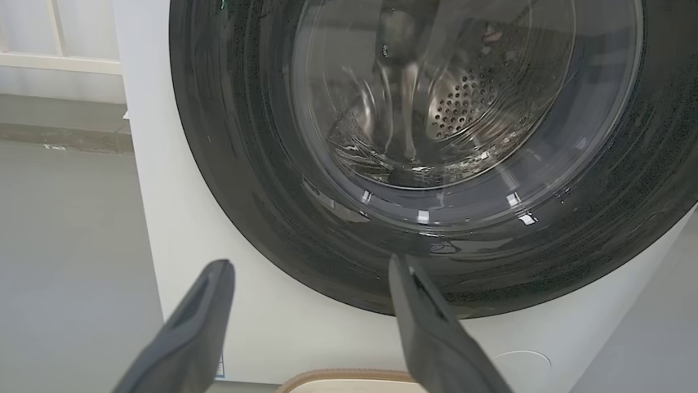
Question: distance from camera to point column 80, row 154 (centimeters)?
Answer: 110.9 cm, roughly.

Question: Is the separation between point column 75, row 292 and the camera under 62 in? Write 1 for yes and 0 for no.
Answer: 1

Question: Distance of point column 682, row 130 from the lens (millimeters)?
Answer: Maybe 347 mm.

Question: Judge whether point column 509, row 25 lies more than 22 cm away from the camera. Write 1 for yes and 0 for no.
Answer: 1

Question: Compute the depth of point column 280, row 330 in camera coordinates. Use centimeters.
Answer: That's 51.0 cm.

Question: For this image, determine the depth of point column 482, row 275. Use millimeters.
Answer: I'd say 429 mm.

